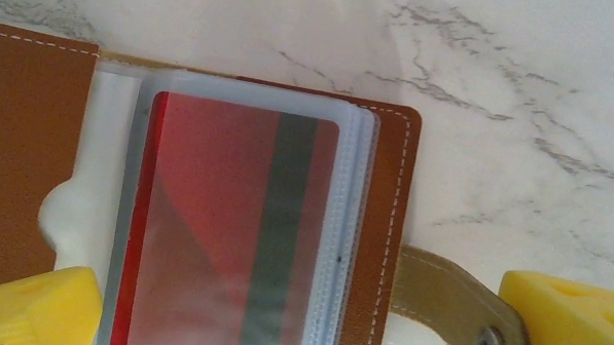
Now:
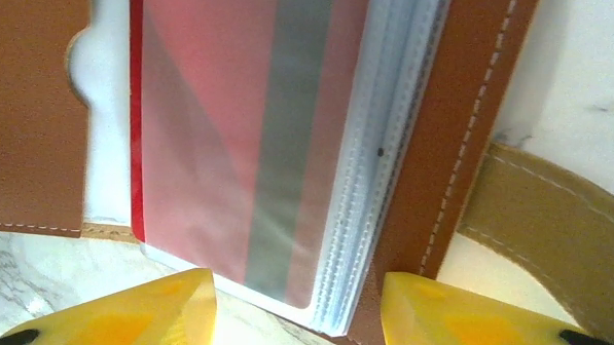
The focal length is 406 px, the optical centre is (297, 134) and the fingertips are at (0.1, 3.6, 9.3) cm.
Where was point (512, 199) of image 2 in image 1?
[416, 281]
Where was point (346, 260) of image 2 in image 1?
out of view
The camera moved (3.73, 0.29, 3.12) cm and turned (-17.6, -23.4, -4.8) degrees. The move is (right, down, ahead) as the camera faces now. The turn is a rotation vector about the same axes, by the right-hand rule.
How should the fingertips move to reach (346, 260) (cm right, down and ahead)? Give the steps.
Same point in image 1: out of view, so can't triangulate
Depth by eye ~ 8.8 cm
Right of the camera = (x - centre x) * depth / focal length = (346 - 297) * 8.8 / 406 = 1.1 cm
Down from the camera = (y - centre y) * depth / focal length = (260 - 134) * 8.8 / 406 = 2.7 cm
Offset = (right, down, depth) - fingertips = (1.1, 2.7, 8.8) - (0.1, 3.6, 9.3) = (1.0, -0.9, -0.5) cm
Would the fingertips close on that exact spot? maybe
